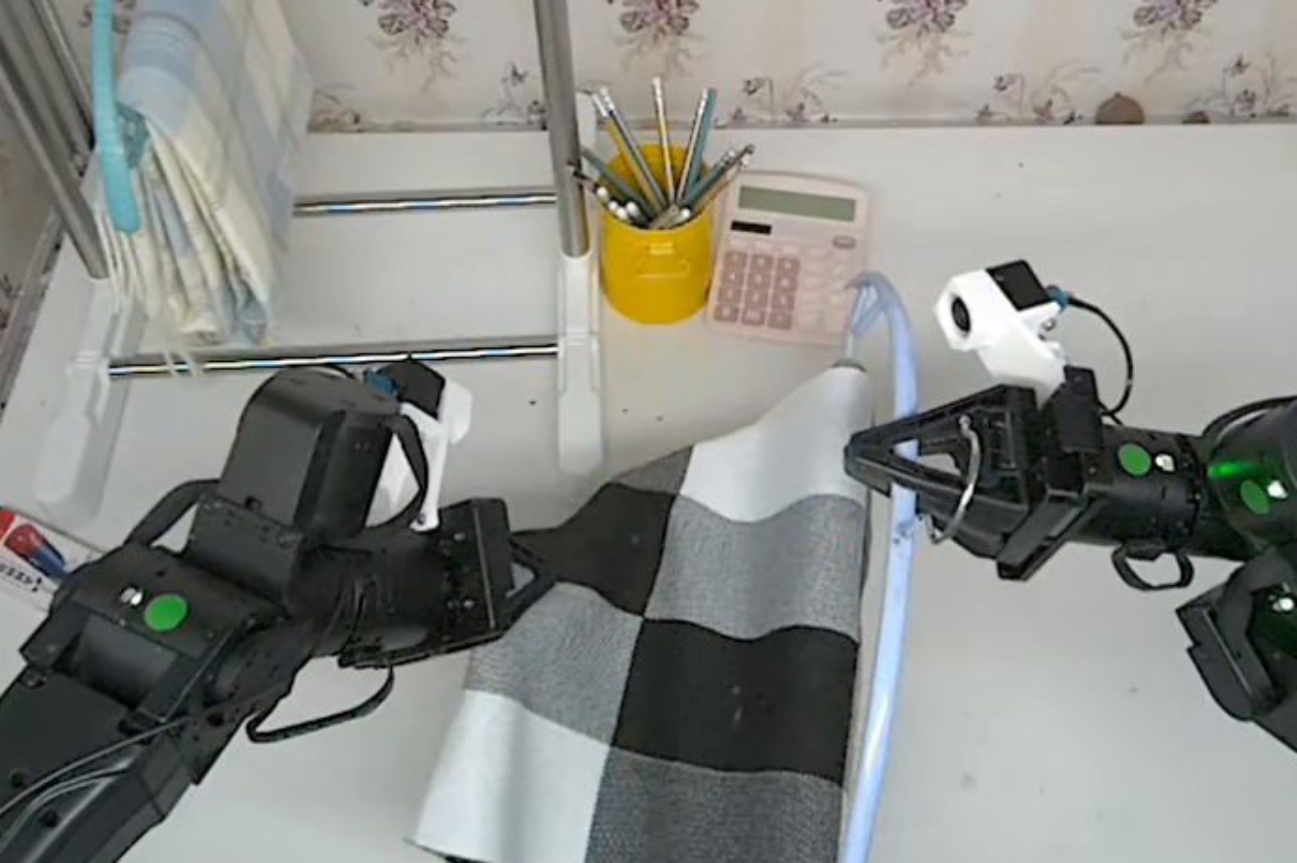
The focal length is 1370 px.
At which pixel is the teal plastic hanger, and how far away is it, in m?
(129, 131), 0.775 m
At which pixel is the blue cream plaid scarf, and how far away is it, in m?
(217, 113), 0.849 m
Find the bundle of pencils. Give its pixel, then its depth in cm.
(658, 176), 106.9 cm
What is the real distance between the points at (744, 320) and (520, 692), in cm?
44.5
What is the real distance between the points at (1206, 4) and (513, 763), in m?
0.880
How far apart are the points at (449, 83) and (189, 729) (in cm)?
80.8
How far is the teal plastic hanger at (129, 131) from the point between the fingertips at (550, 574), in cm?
34.5
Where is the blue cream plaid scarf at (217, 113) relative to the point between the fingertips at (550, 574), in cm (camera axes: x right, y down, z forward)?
-21.7, -26.3, 10.2
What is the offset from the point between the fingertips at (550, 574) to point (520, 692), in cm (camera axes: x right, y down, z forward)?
-1.0, 4.8, -5.0
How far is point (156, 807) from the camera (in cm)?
49.5
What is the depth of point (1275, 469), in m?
0.558
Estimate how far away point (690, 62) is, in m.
1.230
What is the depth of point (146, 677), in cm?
49.6
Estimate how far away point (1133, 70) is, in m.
1.239
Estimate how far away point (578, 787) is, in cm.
72.6
